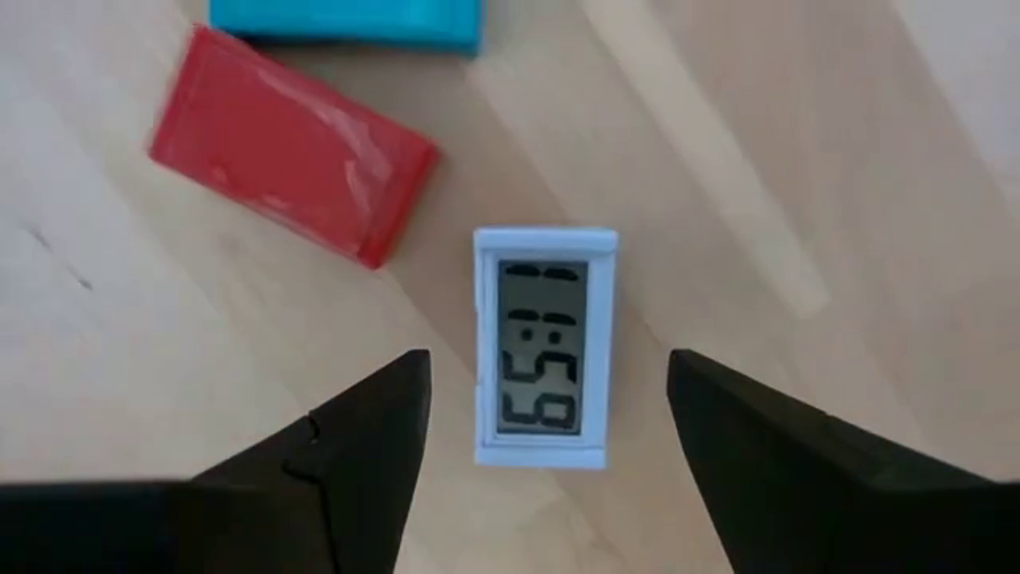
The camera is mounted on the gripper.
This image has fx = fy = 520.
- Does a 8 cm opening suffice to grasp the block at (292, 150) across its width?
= Yes.
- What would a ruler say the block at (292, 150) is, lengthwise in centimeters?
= 6.3
